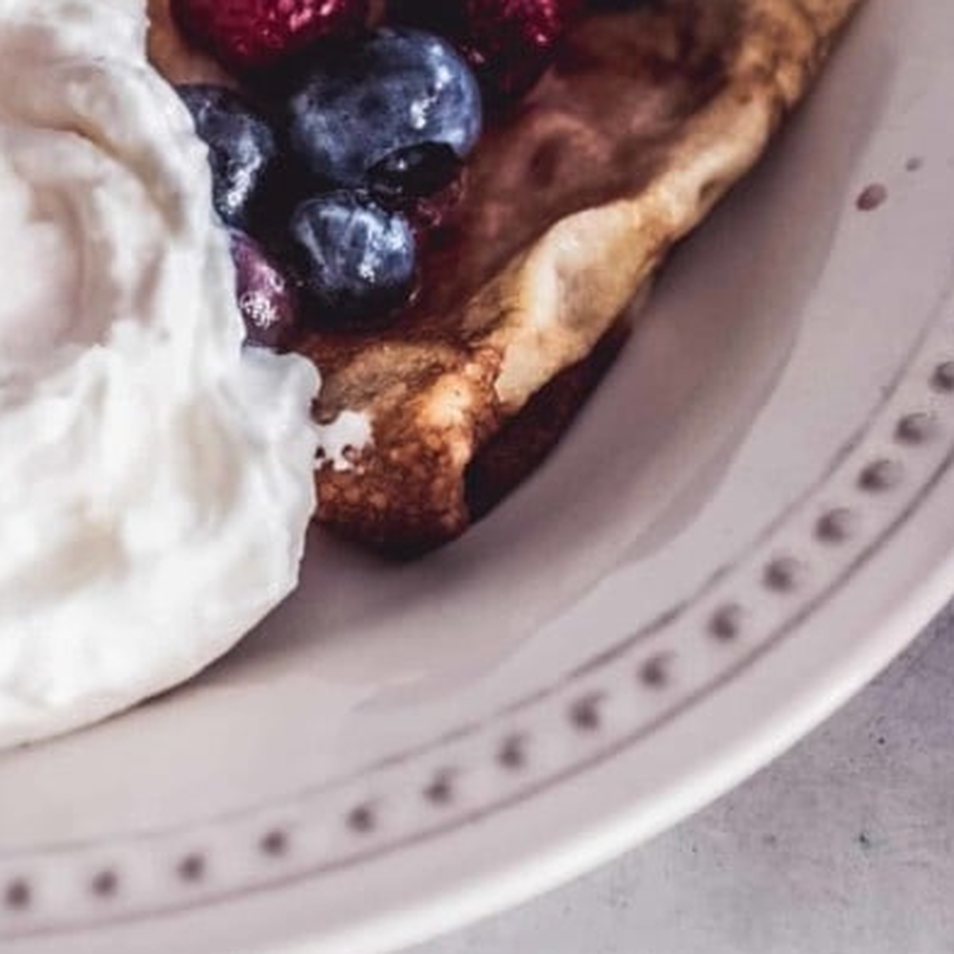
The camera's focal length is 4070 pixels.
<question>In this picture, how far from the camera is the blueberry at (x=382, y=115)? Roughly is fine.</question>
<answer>around 33cm</answer>
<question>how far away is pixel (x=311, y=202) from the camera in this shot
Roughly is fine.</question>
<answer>around 33cm</answer>
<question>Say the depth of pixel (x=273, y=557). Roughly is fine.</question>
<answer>around 31cm</answer>
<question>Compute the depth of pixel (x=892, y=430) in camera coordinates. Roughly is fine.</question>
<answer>around 31cm</answer>
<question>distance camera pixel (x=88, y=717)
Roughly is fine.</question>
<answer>around 30cm</answer>
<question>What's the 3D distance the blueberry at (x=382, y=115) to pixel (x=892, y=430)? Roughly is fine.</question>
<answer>around 5cm</answer>
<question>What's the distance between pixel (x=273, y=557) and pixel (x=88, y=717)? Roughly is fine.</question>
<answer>around 2cm</answer>
